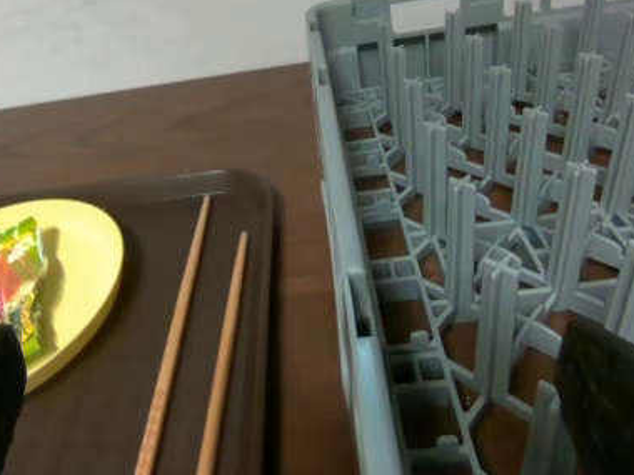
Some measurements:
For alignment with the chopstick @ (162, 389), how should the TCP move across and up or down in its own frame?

It's 61 mm to the left and 147 mm down.

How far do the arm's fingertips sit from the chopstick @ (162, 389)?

The chopstick @ (162, 389) is 209 mm away.

